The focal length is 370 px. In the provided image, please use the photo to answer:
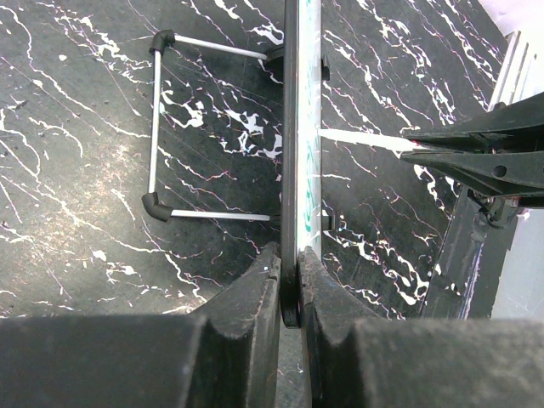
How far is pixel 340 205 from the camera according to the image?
0.375 meters

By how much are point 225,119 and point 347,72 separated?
0.170 m

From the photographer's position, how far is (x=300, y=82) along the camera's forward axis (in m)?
0.134

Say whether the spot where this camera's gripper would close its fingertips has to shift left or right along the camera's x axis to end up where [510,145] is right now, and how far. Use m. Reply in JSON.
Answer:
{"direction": "right", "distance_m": 0.162}

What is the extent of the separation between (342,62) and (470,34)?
305 millimetres

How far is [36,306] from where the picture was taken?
241 millimetres

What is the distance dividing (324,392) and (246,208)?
0.894ft

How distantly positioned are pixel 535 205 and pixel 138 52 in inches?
12.72

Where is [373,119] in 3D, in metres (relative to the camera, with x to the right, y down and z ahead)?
(0.119, -0.098, 0.422)

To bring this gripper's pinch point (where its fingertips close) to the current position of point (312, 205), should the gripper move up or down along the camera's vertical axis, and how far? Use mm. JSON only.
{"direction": "up", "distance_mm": 19}

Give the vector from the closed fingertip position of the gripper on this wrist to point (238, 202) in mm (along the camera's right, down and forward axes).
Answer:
(-35, -20, 172)

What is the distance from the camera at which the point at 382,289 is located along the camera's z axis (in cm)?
38.3

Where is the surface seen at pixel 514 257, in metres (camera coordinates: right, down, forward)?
(0.359, 0.080, 0.517)

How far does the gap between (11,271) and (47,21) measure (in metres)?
0.179

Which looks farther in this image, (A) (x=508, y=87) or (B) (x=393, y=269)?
(A) (x=508, y=87)

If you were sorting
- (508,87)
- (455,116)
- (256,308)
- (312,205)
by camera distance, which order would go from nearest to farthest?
(256,308)
(312,205)
(455,116)
(508,87)

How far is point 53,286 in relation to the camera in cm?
24.7

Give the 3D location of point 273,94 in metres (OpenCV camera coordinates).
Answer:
(0.002, -0.106, 0.360)

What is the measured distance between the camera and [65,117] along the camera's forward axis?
269 millimetres

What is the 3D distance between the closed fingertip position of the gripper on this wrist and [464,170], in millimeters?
172

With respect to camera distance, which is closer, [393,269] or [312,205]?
[312,205]

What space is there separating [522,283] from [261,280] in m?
0.567

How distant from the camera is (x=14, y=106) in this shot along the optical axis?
255mm

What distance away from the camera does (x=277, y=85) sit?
0.364m

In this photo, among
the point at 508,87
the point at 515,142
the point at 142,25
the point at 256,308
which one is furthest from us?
the point at 508,87

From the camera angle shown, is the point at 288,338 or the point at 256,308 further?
the point at 288,338

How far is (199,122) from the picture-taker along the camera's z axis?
31.7 centimetres
